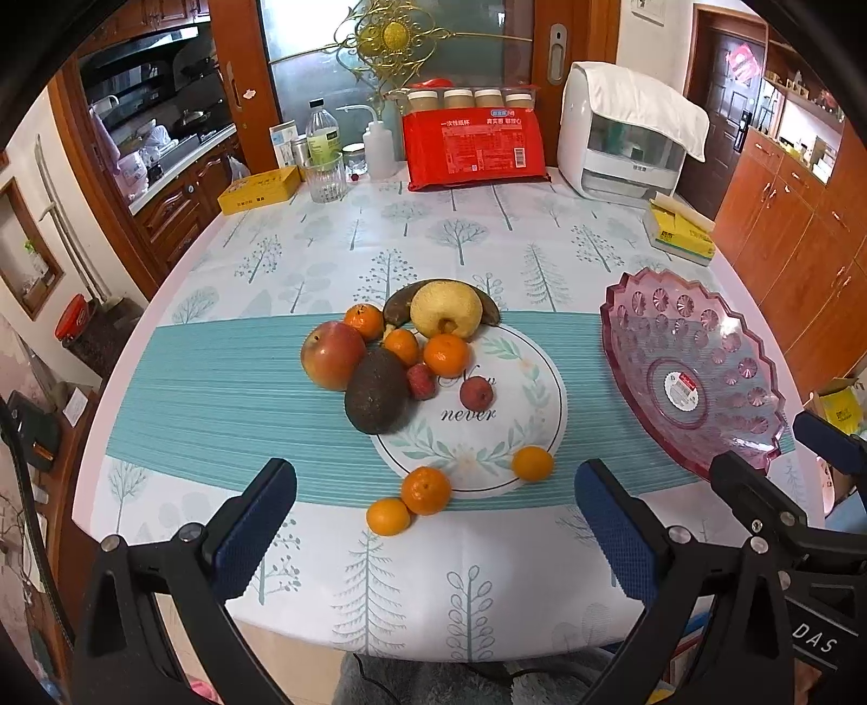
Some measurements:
bigger irl out of the dark avocado and the yellow round fruit located at <531, 463>: the dark avocado
The pink tray located at <697, 378>, when compared with the dark avocado in the photo, sits on the right.
The dark avocado lies, in relation to the yellow round fruit located at <531, 463>, on the left side of it in the image.
